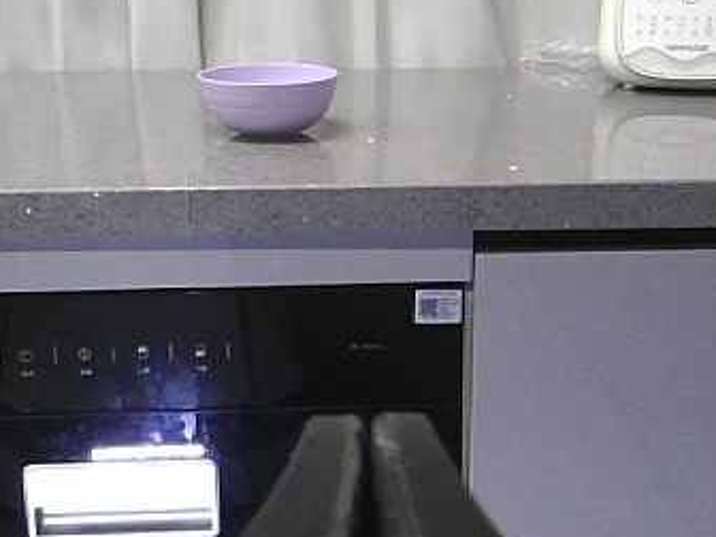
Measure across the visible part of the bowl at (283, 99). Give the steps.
Actual size ≈ 11.8 cm
Opposite edges: (203, 99), (331, 99)
Size in the image = 331 - 203 = 128 px
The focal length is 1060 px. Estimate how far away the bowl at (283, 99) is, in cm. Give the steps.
Distance from the camera = focal length * actual size / size in the image = 1060 * 11.8 / 128 = 97.7 cm
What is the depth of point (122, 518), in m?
0.929
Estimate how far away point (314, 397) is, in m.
0.904
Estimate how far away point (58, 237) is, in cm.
84.2
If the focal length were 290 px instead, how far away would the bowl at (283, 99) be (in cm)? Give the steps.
Distance from the camera = focal length * actual size / size in the image = 290 * 11.8 / 128 = 26.7 cm
